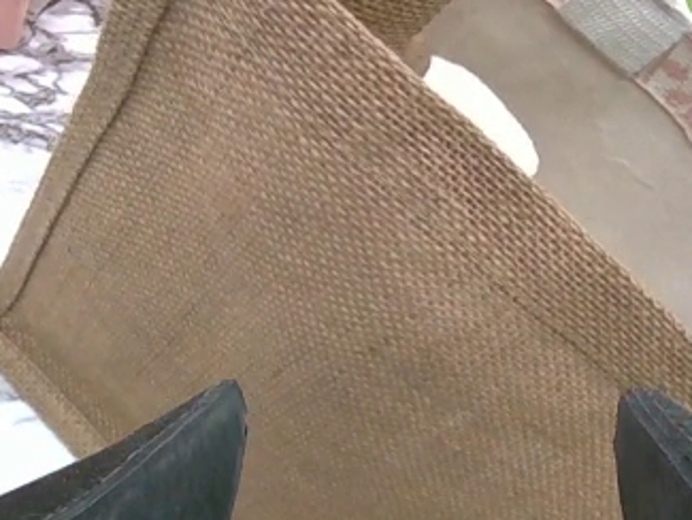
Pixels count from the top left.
Is it the spot at pixel <73, 388> or the spot at pixel <363, 290> that's farther from the camera?
the spot at pixel <73, 388>
Which has the larger distance to the camera, the spot at pixel <139, 54> or the spot at pixel <646, 474>?
the spot at pixel <139, 54>
Is the separation between the spot at pixel <318, 354> and the camera under 18 centimetres?
no
So how far away from us is the spot at pixel <394, 457> in this picture?
26 centimetres
The spot at pixel <75, 177> is how far from the camera?
27 centimetres
